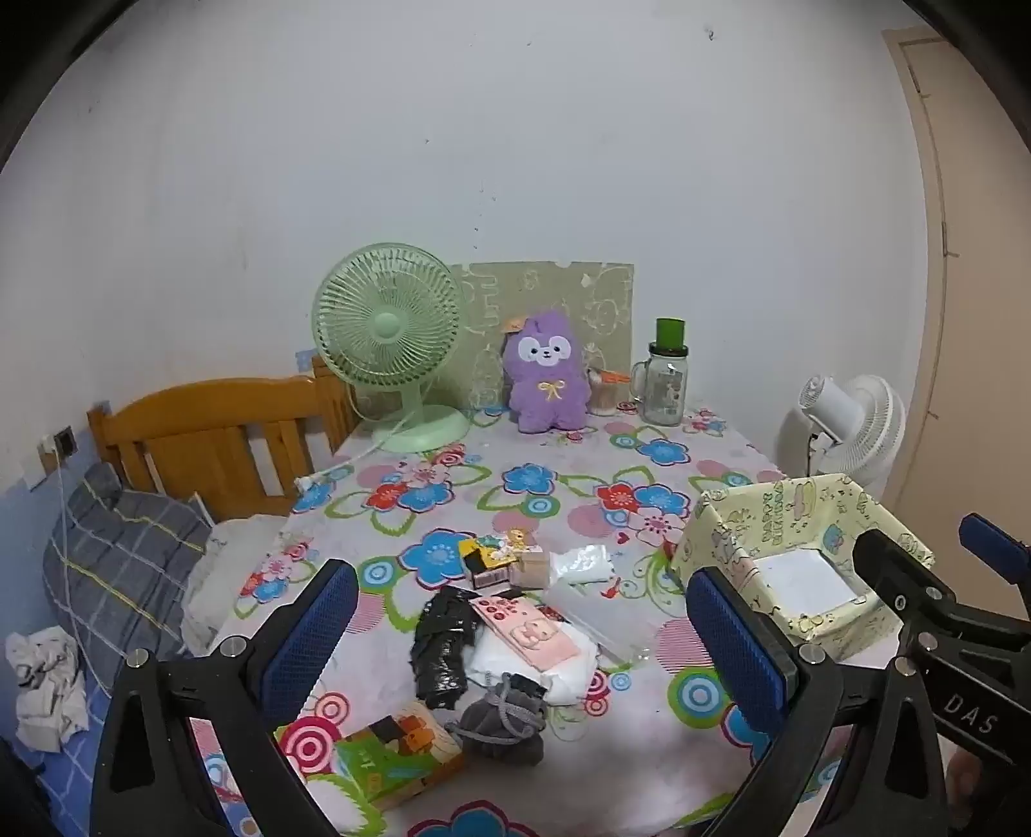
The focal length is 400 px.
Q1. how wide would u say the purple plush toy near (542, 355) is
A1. Approx. 12.6 cm

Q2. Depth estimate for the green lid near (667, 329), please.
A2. Approx. 62.0 cm

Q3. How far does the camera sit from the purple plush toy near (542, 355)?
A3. Approx. 66.3 cm

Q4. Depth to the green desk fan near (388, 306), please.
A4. Approx. 48.3 cm

